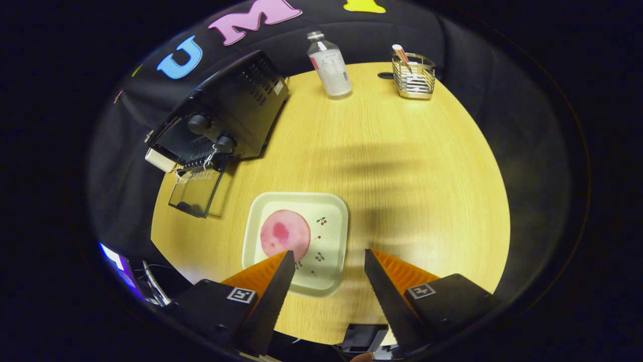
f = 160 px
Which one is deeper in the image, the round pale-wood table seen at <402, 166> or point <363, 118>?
The farther one is point <363, 118>.

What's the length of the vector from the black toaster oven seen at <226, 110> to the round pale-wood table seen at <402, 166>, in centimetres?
They're about 27.1 cm apart.

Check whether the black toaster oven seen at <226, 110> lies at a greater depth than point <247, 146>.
no

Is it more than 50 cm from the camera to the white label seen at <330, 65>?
no

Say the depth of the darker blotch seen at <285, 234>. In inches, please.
8.5 in, roughly.

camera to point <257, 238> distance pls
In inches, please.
The camera is 9.1 in from point <257, 238>.

